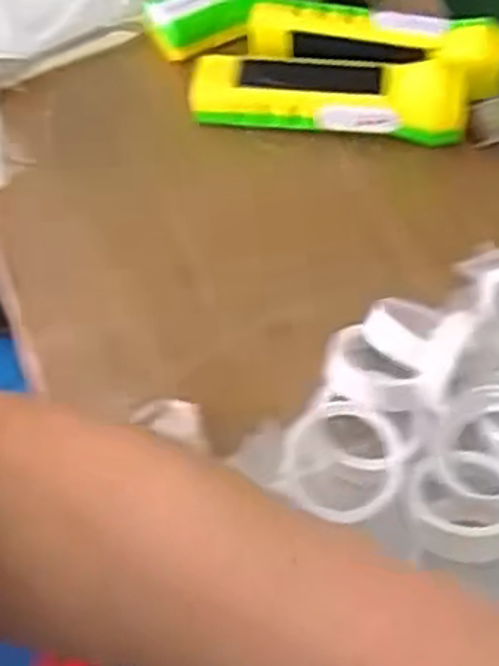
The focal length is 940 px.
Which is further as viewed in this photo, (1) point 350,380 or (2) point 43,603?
(1) point 350,380

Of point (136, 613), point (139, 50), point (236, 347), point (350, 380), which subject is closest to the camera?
point (136, 613)

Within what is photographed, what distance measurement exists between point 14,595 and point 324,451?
0.543 feet

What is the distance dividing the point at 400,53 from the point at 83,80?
7.85 inches

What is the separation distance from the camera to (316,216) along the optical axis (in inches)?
20.62

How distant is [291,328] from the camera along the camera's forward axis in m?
0.492

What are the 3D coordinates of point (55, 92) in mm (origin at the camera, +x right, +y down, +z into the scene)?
(-120, -150, 577)

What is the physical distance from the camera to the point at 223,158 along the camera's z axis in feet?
1.814

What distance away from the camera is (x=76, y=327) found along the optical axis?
1.660 feet

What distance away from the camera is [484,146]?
543mm

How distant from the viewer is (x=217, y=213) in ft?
1.730

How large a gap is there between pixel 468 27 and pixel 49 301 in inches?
11.49

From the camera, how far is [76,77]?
0.580 m

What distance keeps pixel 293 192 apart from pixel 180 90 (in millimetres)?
108

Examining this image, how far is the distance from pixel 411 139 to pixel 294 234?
97 millimetres

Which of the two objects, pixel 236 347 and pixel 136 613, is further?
pixel 236 347

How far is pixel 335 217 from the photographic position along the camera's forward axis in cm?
52.3

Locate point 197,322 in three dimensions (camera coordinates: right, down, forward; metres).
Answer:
(-0.027, -0.007, 0.505)

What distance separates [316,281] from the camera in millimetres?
506

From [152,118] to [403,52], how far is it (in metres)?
0.160

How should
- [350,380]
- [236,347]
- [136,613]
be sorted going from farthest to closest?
[236,347], [350,380], [136,613]

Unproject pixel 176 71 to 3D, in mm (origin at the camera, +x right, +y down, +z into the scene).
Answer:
(-47, -166, 583)

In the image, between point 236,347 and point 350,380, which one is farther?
point 236,347
